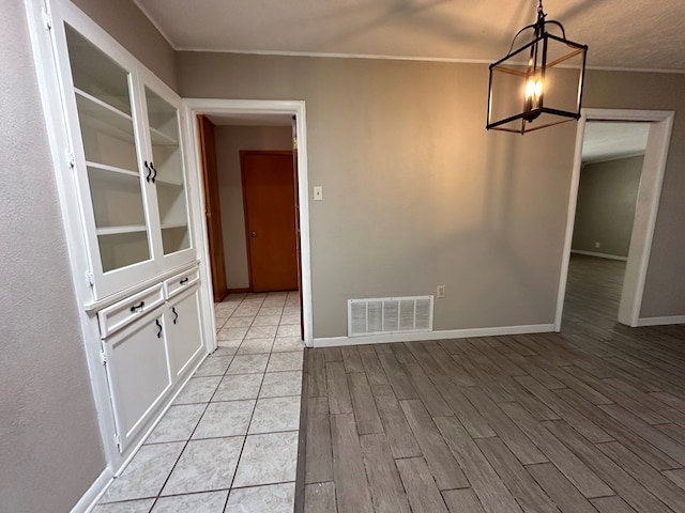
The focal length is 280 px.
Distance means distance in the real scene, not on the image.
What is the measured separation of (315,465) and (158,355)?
1128 millimetres

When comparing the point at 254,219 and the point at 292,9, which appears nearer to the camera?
the point at 292,9

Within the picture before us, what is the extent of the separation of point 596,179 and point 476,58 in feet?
24.0

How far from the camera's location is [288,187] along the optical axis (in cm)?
425

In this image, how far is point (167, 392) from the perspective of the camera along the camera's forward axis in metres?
1.82

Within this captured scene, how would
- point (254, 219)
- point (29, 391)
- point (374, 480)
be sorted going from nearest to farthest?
point (29, 391), point (374, 480), point (254, 219)

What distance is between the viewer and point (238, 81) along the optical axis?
2.23m

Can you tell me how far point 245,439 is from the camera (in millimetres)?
1590

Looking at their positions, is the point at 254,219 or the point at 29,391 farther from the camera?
the point at 254,219

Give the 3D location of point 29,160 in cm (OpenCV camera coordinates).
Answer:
(-112, -34, 101)

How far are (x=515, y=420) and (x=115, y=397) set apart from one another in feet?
7.15

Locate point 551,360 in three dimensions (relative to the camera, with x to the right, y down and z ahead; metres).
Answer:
(1.74, 0.87, 2.36)

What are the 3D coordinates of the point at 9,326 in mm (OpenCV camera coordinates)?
(-1092, 230, 929)

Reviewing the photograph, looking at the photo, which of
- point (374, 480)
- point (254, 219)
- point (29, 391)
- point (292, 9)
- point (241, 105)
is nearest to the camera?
point (29, 391)

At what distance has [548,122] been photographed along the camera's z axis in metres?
2.56

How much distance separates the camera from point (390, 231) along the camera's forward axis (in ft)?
8.34

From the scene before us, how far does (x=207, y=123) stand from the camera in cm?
370

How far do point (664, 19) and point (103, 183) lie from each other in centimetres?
351

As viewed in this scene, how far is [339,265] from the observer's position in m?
2.54

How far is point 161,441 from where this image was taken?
1.58 m

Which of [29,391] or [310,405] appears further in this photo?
[310,405]

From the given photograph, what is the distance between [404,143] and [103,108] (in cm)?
200

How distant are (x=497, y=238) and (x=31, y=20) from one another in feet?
10.2
